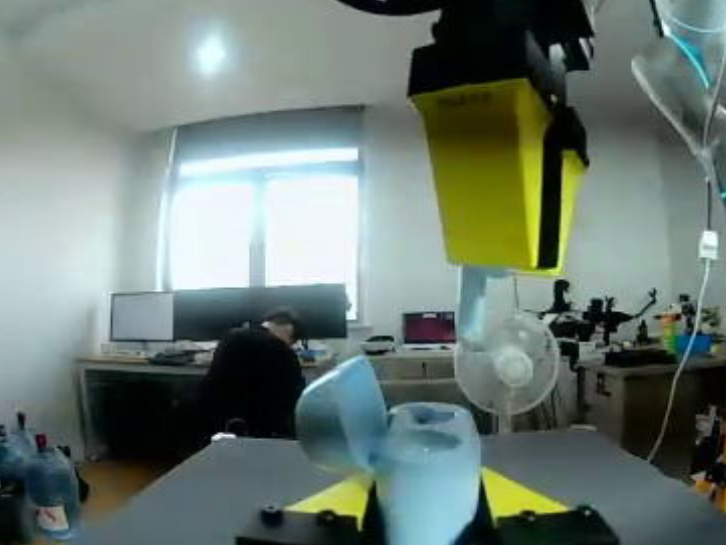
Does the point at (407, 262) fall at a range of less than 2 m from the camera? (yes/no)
no

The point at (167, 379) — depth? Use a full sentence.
In camera coordinates, the point at (167, 379) has a depth of 2.78 m.

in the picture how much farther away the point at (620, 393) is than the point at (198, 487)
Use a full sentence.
The distance from the camera to the point at (620, 393) minus the distance to the point at (198, 487) comes out to 0.82 m.

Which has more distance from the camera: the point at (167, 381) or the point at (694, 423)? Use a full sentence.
Of the point at (694, 423) and the point at (167, 381), the one with the larger depth is the point at (167, 381).

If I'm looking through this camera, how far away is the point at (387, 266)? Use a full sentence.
From the lens, the point at (387, 266) is about 2.84 m away.

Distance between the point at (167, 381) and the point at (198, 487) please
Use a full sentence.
Measured point to point, the point at (167, 381) and the point at (198, 487) are 2.64 m apart.

